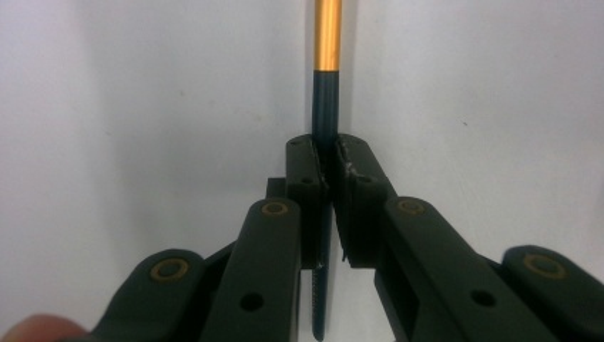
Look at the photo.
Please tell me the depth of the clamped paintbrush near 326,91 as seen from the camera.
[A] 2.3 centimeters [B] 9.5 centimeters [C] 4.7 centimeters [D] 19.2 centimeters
B
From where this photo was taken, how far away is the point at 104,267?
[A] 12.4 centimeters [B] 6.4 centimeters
A
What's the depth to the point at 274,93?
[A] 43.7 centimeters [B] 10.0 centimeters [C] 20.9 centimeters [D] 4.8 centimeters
B
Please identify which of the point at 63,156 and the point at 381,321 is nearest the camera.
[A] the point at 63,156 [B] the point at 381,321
A
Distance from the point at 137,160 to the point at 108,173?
1.2 centimeters
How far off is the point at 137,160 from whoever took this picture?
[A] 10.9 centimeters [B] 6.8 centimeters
A
